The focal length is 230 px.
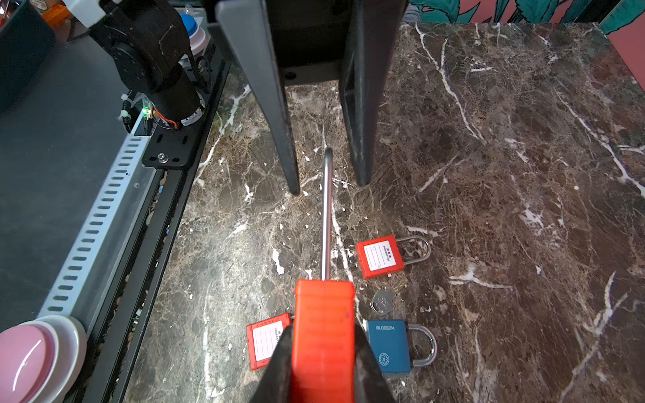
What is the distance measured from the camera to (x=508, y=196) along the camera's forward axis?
12.06 inches

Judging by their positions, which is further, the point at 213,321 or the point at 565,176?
the point at 565,176

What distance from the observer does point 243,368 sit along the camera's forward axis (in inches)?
9.34

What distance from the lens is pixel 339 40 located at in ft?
0.415

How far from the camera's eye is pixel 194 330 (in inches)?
9.95

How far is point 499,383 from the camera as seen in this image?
227 millimetres

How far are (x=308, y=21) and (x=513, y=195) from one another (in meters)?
0.338

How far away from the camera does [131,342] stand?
25.0 centimetres

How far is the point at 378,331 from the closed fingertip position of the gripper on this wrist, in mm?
168

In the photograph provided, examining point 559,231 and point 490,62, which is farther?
point 490,62

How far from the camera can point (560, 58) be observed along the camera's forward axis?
0.407 meters

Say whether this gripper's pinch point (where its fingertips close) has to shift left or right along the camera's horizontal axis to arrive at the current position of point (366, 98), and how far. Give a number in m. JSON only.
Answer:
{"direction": "right", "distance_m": 0.023}

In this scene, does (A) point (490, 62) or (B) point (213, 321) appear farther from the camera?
(A) point (490, 62)

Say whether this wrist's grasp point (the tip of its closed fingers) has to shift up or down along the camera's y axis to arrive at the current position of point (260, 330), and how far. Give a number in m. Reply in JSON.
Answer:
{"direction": "down", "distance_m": 0.068}

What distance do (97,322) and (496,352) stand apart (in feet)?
1.440

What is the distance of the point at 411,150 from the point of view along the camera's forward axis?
340mm

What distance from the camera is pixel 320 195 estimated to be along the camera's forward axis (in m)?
0.315

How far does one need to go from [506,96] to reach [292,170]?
44.5cm

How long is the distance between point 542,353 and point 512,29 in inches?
21.06

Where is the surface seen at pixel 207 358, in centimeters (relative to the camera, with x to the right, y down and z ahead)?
(-12.0, 15.1, 24.2)

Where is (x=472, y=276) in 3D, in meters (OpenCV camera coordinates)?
(0.181, 0.076, 0.268)

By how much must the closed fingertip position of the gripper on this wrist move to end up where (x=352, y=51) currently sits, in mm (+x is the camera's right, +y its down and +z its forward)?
(17, -122, 18)

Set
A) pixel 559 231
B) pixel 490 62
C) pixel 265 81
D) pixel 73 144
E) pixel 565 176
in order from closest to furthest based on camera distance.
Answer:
1. pixel 265 81
2. pixel 559 231
3. pixel 565 176
4. pixel 73 144
5. pixel 490 62

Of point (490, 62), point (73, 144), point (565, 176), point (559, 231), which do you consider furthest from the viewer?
point (490, 62)

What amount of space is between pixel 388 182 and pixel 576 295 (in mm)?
240

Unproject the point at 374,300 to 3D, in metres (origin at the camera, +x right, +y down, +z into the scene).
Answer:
(0.062, 0.099, 0.258)

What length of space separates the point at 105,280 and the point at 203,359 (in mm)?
154
